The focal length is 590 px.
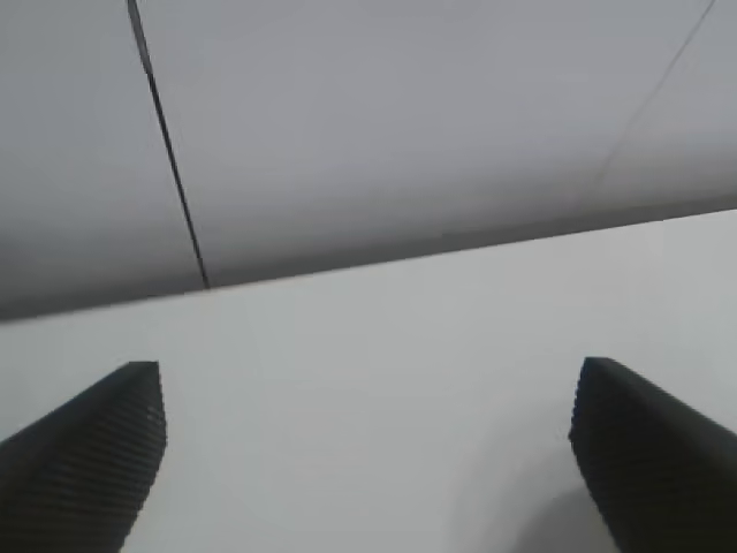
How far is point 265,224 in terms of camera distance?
51.6cm

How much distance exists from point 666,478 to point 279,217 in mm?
448

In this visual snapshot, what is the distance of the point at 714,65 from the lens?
50.7 centimetres

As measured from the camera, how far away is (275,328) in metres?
0.457

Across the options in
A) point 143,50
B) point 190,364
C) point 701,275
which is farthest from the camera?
point 701,275

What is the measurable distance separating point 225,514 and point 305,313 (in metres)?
0.152

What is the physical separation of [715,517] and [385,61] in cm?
37.0

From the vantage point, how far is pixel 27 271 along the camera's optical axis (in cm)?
48.3

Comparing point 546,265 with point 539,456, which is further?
point 546,265

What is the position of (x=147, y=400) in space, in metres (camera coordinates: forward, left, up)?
(0.114, 0.044, -0.027)

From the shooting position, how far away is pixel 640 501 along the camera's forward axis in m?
0.099

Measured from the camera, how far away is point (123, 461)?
105 mm

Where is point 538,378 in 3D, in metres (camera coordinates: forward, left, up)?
(0.456, -0.124, -0.089)

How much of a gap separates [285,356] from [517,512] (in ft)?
0.636

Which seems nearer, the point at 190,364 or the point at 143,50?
the point at 143,50

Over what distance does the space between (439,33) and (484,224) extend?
0.830 ft

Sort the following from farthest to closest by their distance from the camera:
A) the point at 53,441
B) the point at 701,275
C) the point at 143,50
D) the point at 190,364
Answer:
the point at 701,275, the point at 190,364, the point at 143,50, the point at 53,441

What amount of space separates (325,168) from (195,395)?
7.85 inches

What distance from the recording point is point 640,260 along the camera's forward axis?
1.754 ft

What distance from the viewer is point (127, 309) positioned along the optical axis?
45.3cm

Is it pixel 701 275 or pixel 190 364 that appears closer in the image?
pixel 190 364

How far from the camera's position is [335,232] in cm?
55.4

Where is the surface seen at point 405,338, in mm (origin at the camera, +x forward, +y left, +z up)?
(464, -23, -60)
